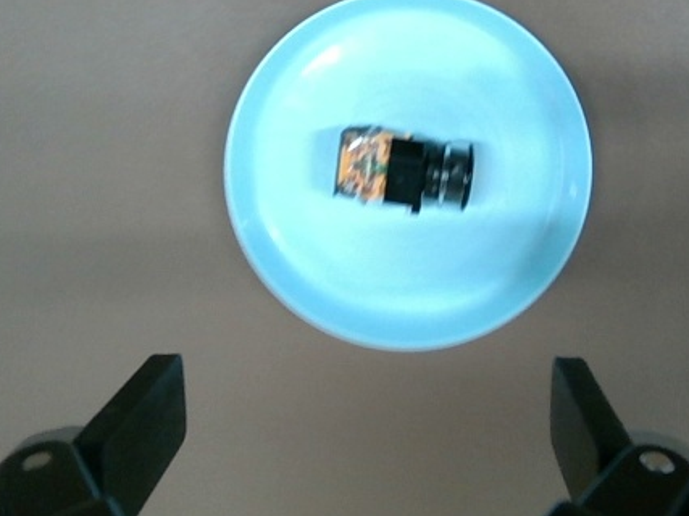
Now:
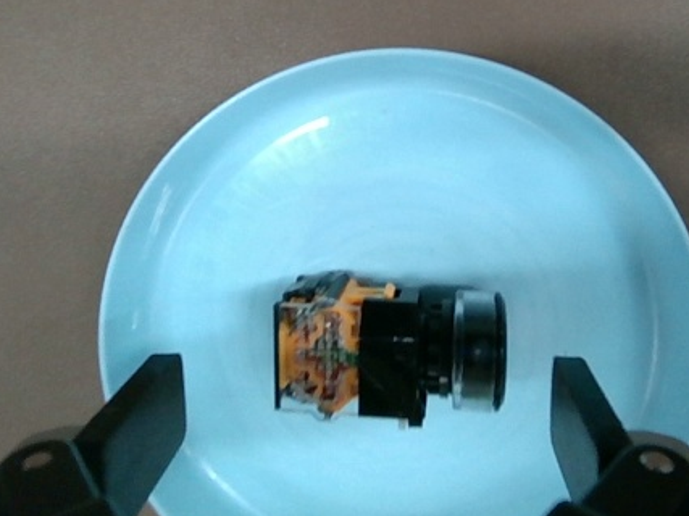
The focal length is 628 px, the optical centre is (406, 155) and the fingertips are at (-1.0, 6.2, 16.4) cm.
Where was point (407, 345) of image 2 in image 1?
[416, 165]
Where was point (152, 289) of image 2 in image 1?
[260, 125]
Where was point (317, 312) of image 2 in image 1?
[364, 142]
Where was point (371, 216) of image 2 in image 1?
[398, 94]
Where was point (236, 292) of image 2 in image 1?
[310, 131]
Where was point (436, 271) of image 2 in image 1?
[434, 130]
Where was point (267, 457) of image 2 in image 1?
[318, 231]
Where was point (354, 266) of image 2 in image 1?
[383, 123]
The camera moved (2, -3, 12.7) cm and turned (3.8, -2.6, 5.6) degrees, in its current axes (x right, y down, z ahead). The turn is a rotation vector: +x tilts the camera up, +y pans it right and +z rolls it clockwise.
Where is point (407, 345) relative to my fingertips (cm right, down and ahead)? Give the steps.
Match in image 1: (416, 165)
Lens distortion: small
With the camera's turn undone = (416, 165) rotated by (-3.8, 2.6, -5.6) degrees = (448, 204)
Shift in y = 204 - 345 = -141 px
Pixels from centre = 204 - 155 = 49 px
Depth = (focal length * move down - pixels from centre * move ahead) / shift = (628 * (-3) - 49 * 12.7) / (-141) = (-1884 - 622.3) / (-141) = -2506.3 / (-141) = 17.8 cm
Right of the camera = (x - centre x) * depth / focal length = (407 - 406) * 17.8 / 628 = 0.0 cm
Down from the camera = (y - centre y) * depth / focal length = (345 - 155) * 17.8 / 628 = 5.4 cm
From the fingertips = (right, down, depth) - fingertips = (0.0, 5.4, 17.8) - (-1.0, 6.2, 16.4) = (1.0, -0.8, 1.4) cm
Would the fingertips close on that exact spot? maybe
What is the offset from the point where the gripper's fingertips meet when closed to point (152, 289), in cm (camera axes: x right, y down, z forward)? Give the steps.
Match in image 1: (260, 125)
Lens distortion: small
With the camera's turn undone = (260, 125) rotated by (-3.8, 2.6, -5.6) degrees = (290, 180)
Shift in x = 290 - 152 = 138 px
Pixels from centre = 290 - 406 = -116 px
Depth = (focal length * move right - pixels from centre * move ahead) / shift = (628 * 2 - (-116) * 12.7) / 138 = (1256 - (-1473.2)) / 138 = 2729.2 / 138 = 19.8 cm
Right of the camera = (x - centre x) * depth / focal length = (152 - 406) * 19.8 / 628 = -8.0 cm
Down from the camera = (y - centre y) * depth / focal length = (289 - 155) * 19.8 / 628 = 4.2 cm
From the fingertips = (right, down, depth) - fingertips = (-8.0, 4.2, 19.8) - (-1.0, 6.2, 16.4) = (-7.0, -2.0, 3.4) cm
Would the fingertips close on that exact spot? no
